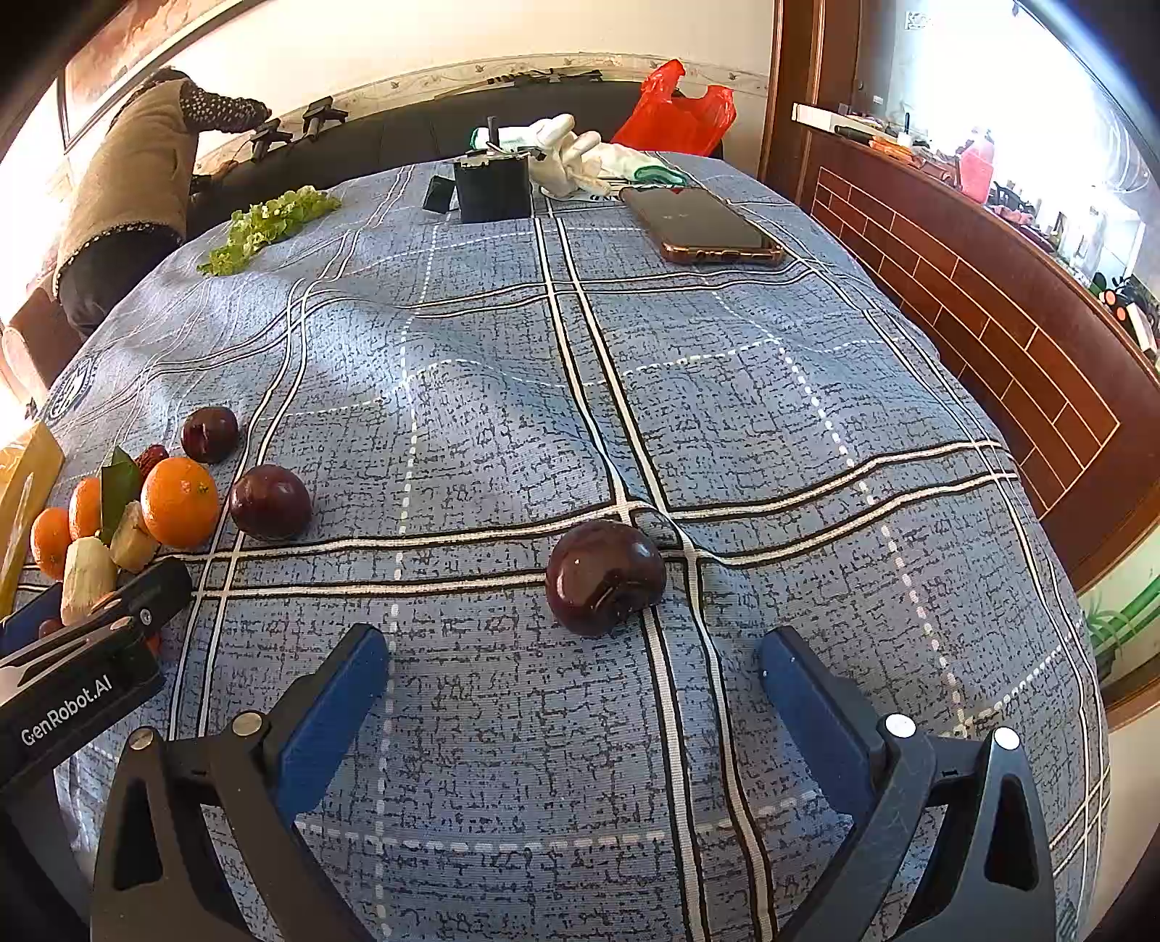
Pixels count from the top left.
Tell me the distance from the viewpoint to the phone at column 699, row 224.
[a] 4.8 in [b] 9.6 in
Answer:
[b]
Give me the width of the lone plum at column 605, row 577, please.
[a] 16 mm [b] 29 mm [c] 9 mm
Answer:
[b]
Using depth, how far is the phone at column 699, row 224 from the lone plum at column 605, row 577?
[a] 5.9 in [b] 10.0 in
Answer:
[b]
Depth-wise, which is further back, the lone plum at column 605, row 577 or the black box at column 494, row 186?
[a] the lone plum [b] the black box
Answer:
[b]
